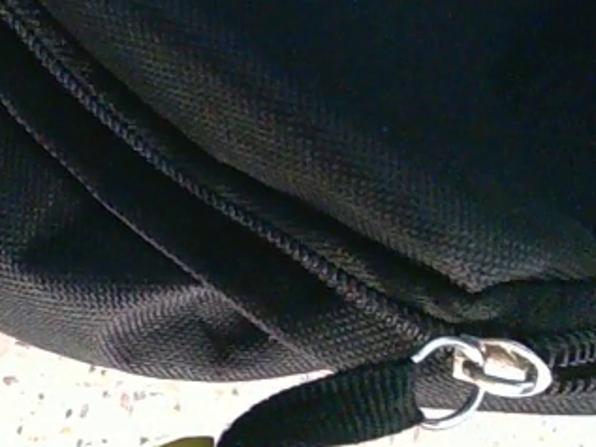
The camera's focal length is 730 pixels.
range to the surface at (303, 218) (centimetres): 9.6
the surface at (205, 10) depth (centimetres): 8.8
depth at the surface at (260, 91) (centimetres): 8.9
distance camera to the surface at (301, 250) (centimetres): 9.7
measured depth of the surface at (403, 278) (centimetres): 9.7
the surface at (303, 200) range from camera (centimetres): 9.6
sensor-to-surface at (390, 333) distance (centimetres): 9.8
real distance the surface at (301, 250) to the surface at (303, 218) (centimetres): 0.4
